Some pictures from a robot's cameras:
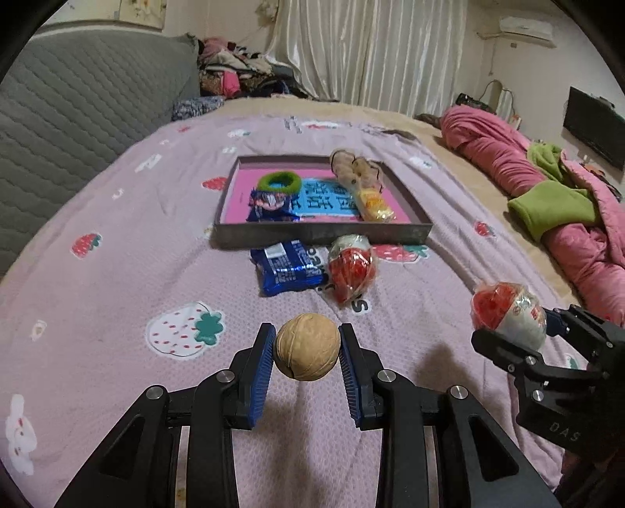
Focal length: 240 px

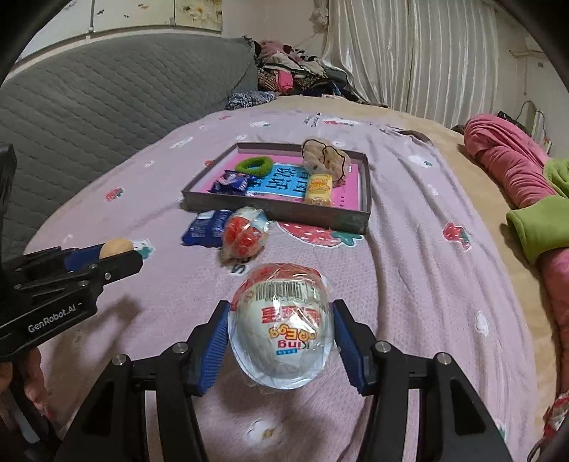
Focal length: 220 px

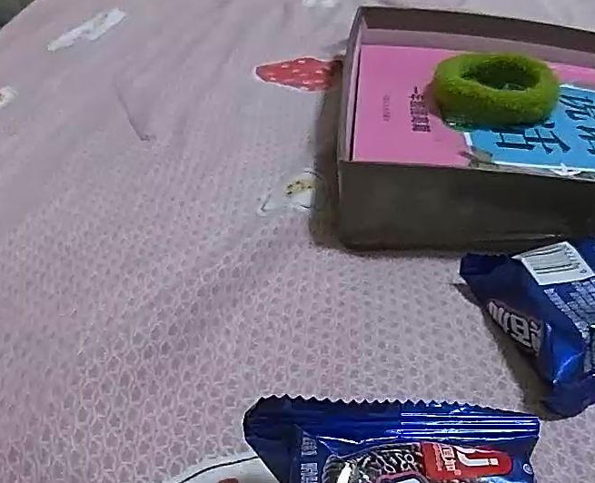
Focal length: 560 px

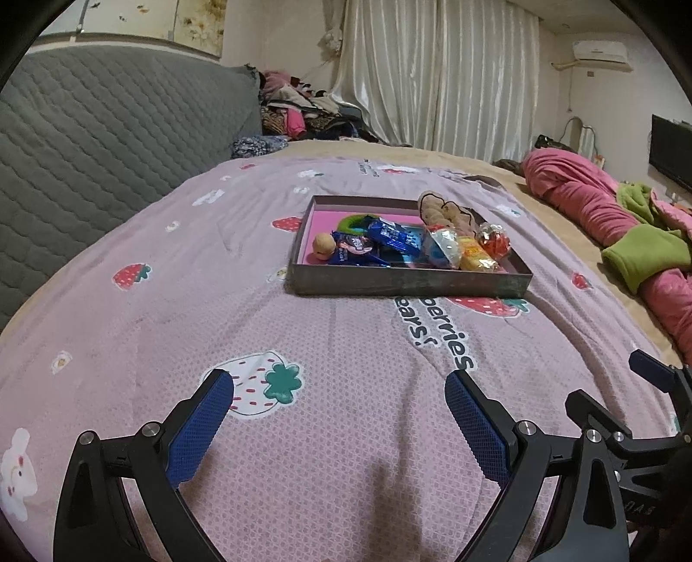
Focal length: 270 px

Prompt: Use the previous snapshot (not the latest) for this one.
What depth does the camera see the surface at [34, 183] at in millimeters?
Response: 255 millimeters.

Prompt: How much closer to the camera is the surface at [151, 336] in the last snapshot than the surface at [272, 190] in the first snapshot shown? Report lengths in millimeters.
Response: 152 millimeters.

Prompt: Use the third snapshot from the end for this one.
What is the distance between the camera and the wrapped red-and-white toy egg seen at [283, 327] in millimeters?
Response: 84 millimeters.

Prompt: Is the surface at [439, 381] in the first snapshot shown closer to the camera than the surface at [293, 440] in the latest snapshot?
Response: No.

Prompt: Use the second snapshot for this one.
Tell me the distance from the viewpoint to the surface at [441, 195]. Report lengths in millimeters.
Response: 350 millimeters.

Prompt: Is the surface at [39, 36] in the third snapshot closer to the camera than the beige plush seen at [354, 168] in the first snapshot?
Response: No.

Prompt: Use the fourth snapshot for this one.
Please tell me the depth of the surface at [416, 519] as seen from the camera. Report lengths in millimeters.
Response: 107 millimeters.

